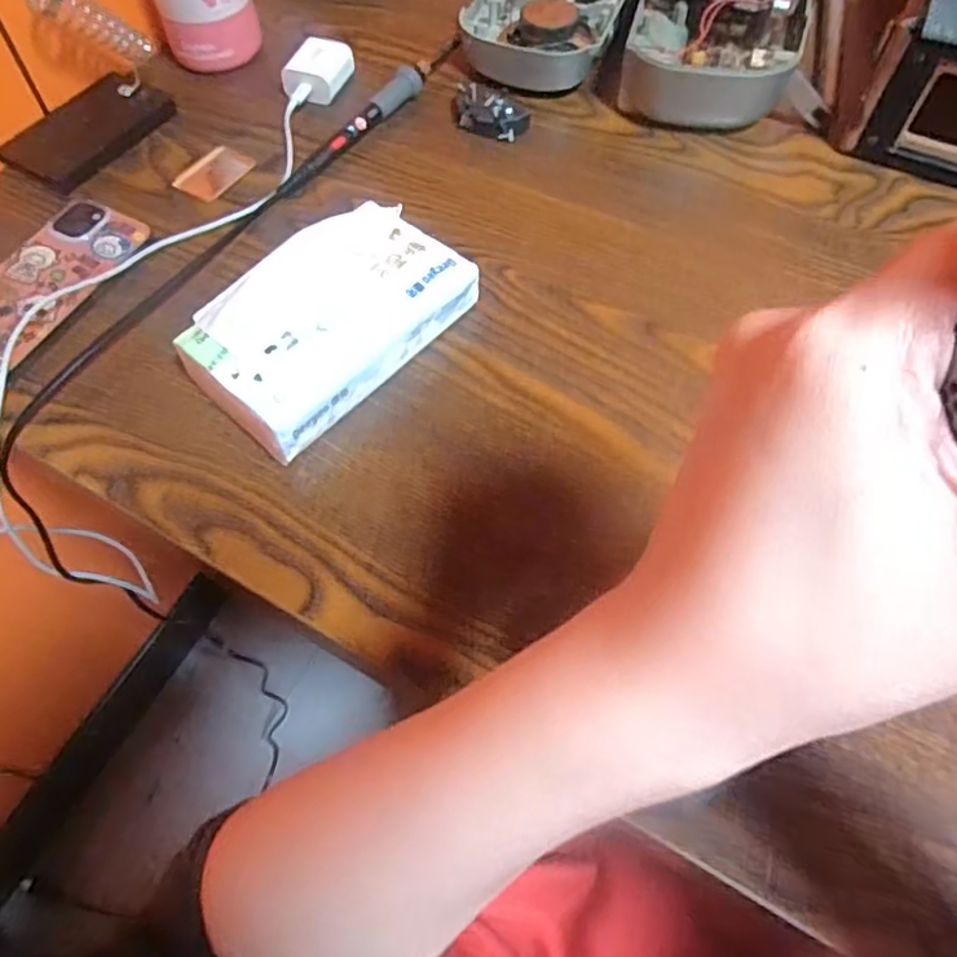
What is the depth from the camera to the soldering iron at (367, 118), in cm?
52.7
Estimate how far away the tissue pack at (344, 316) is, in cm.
41.3
